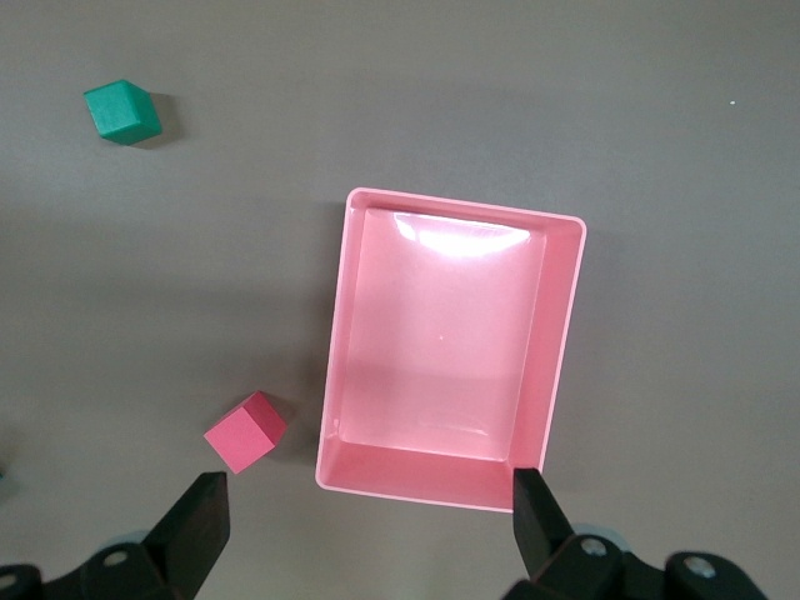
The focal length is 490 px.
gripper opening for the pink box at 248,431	3.1 in.
